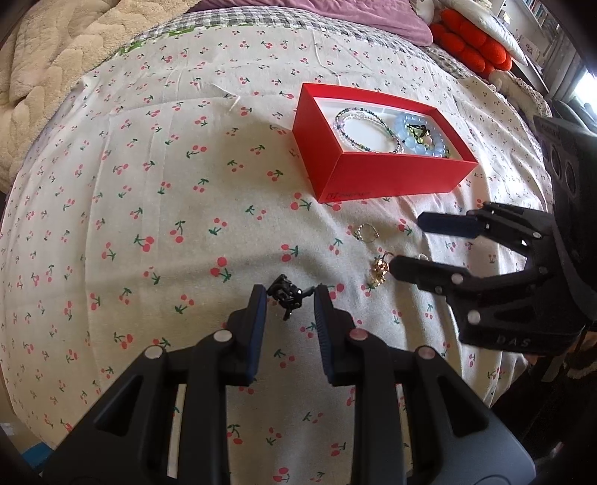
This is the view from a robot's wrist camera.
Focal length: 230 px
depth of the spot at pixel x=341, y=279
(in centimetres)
Around 15.9 centimetres
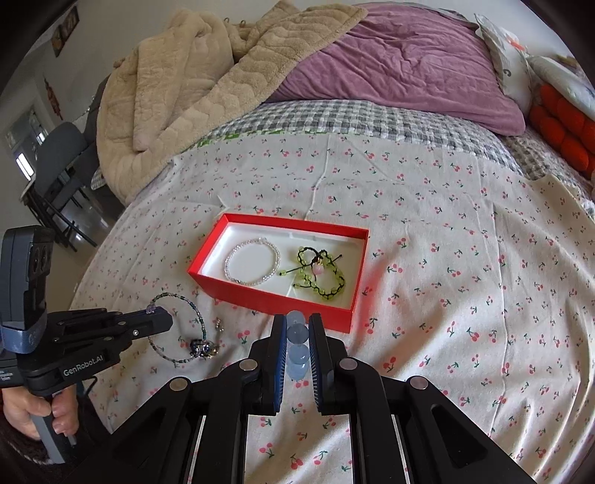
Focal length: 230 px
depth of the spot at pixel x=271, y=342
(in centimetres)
Around 9.5 centimetres
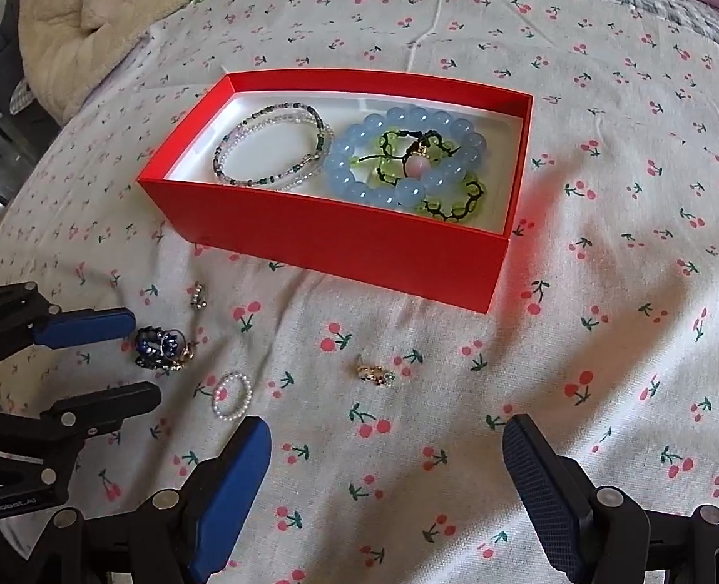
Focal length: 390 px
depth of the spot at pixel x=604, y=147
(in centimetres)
Around 19.0 centimetres
